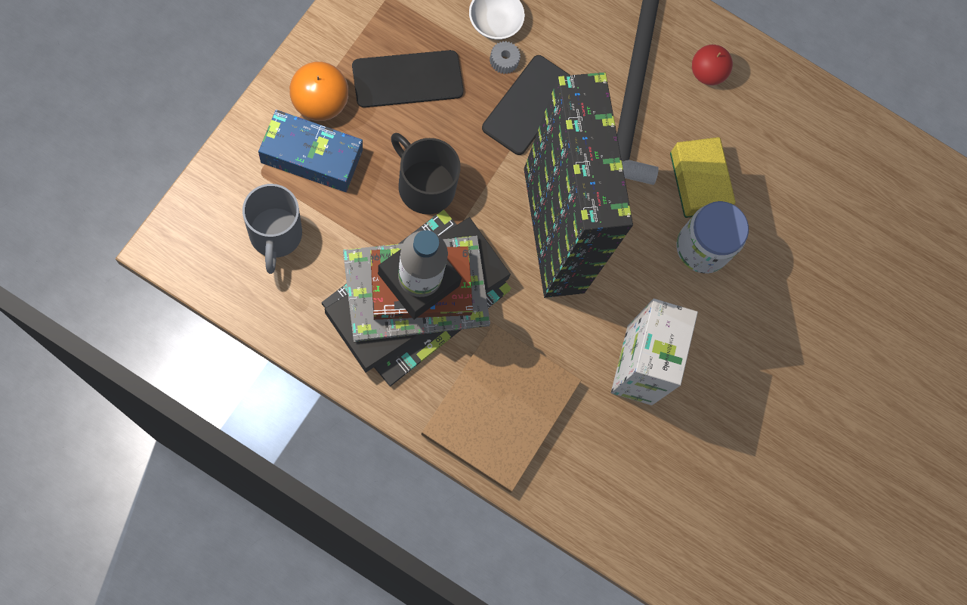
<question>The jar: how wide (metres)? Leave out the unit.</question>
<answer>0.08</answer>
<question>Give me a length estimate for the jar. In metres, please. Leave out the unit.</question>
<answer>0.11</answer>
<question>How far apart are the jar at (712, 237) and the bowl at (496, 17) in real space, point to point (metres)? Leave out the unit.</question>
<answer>0.47</answer>
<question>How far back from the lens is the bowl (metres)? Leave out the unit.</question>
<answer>1.74</answer>
